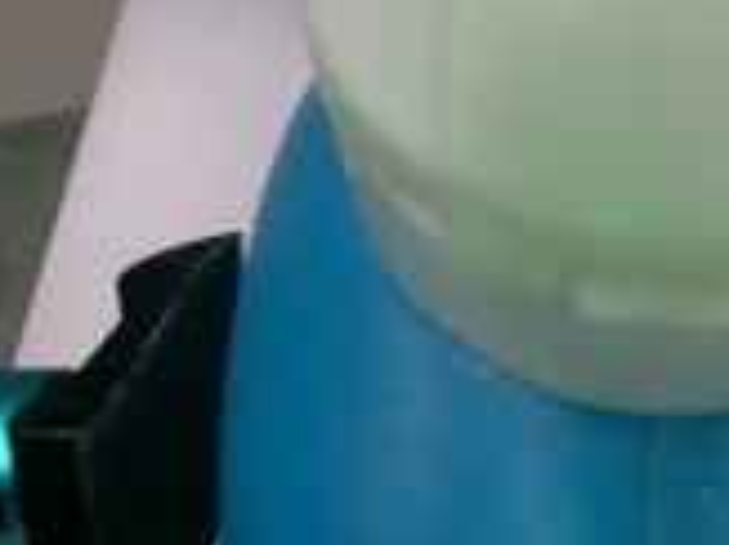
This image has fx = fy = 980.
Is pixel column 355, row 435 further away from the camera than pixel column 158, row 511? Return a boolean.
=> false
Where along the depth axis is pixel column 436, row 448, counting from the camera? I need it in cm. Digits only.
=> 6.2
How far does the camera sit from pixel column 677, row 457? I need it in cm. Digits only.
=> 5.8
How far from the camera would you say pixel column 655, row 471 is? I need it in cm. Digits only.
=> 5.8
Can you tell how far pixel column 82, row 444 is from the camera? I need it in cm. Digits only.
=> 7.5
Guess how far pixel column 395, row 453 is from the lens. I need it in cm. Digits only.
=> 6.3
